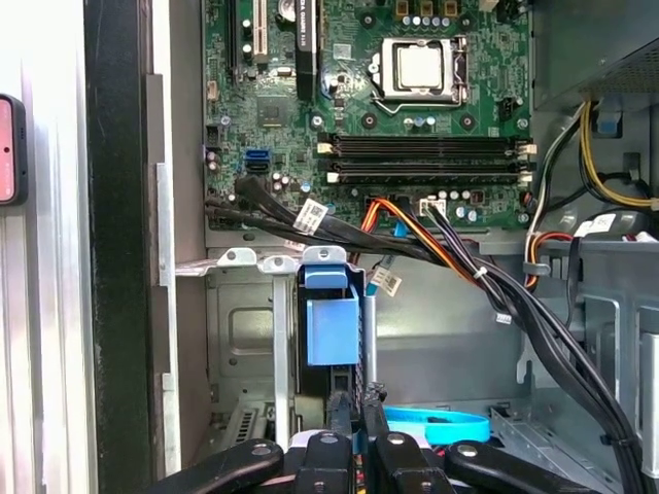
(1) Measure the width of the CPU socket at (415, 71) from the image.
Solution: 1.9 inches
(2) Give me the range from the camera to the motherboard at (346, 102).
Solution: 11.9 inches
(3) Sanity check: how long is the CPU socket at (415, 71) really?
Solution: 2.9 inches
(4) How far off is the phone at (12, 110) from whoever took this picture?
Solution: 11.4 inches
